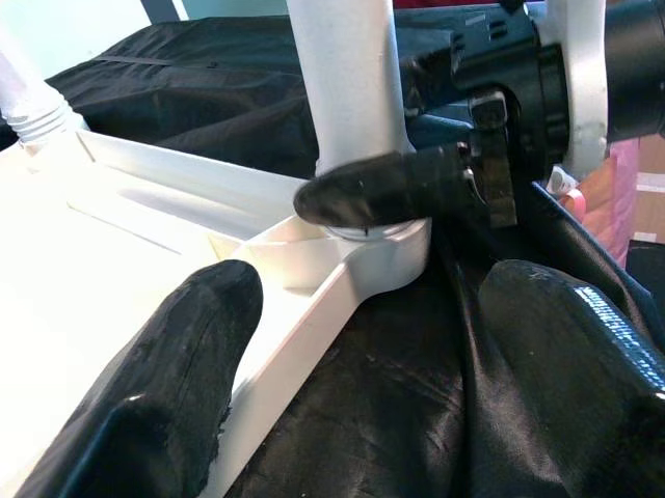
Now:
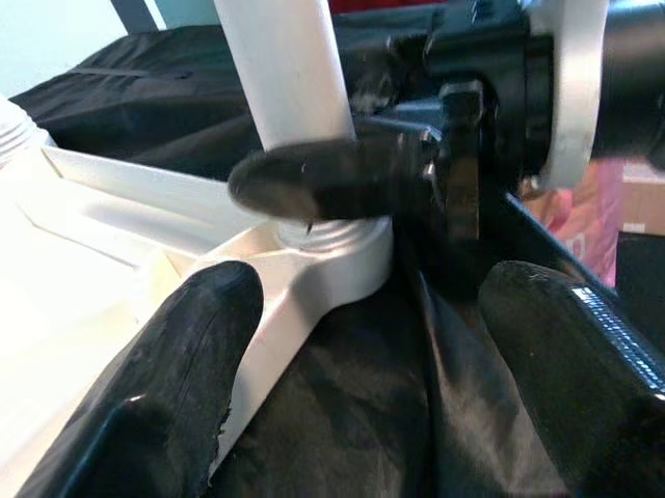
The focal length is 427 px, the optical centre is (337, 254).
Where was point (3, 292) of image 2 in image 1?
[45, 268]
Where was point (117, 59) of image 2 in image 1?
[143, 48]
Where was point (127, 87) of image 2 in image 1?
[154, 75]
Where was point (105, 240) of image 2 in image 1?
[142, 223]
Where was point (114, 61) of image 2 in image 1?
[140, 50]
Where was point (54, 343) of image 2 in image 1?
[97, 320]
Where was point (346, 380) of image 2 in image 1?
[383, 364]
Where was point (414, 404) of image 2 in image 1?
[449, 389]
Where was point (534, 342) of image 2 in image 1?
on the gripper
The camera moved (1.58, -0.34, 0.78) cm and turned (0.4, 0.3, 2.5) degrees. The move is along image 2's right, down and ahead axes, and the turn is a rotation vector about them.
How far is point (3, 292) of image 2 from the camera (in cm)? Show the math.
Match in image 1: (45, 268)
Lens distortion: small
With the camera's turn undone = (45, 268) rotated by (-0.4, -0.3, -2.5) degrees = (43, 284)
Shift in x = 43 - 3 = 40 px
Pixels from centre = 43 - 337 = -294 px
Depth = (focal length * move right - pixels from centre * move ahead) / shift = (427 * 1.58 - (-294) * 0.78) / 40 = (674.66 - (-229.32)) / 40 = 903.98 / 40 = 22.6 cm
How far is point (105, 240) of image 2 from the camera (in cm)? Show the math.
Match in image 1: (142, 223)
Lens distortion: small
With the camera's turn undone = (142, 223) rotated by (-0.4, -0.3, -2.5) degrees = (138, 235)
Shift in x = 138 - 105 = 33 px
Pixels from centre = 138 - 337 = -199 px
Depth = (focal length * move right - pixels from centre * move ahead) / shift = (427 * 1.58 - (-199) * 0.78) / 33 = (674.66 - (-155.22)) / 33 = 829.88 / 33 = 25.1 cm
